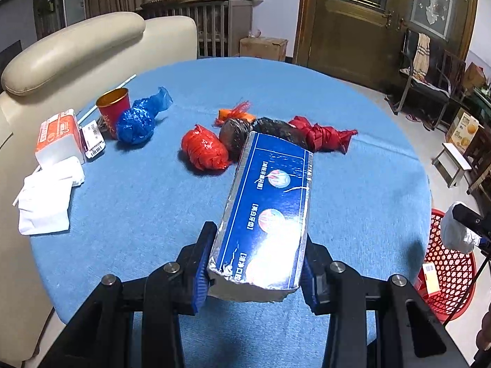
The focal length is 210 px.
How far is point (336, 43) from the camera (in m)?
2.062
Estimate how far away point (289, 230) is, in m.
0.093
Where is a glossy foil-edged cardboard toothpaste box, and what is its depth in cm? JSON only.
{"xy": [256, 258], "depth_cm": 8.4}
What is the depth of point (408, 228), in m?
0.245
